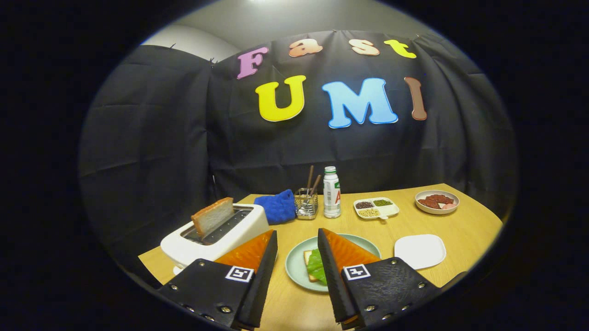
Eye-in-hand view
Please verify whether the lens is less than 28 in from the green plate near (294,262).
Yes.
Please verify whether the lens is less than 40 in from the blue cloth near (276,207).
Yes.
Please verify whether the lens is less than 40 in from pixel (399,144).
Yes.
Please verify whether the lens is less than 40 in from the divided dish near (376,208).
Yes.
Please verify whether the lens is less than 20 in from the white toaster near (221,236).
Yes.
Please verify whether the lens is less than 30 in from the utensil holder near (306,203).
Yes.
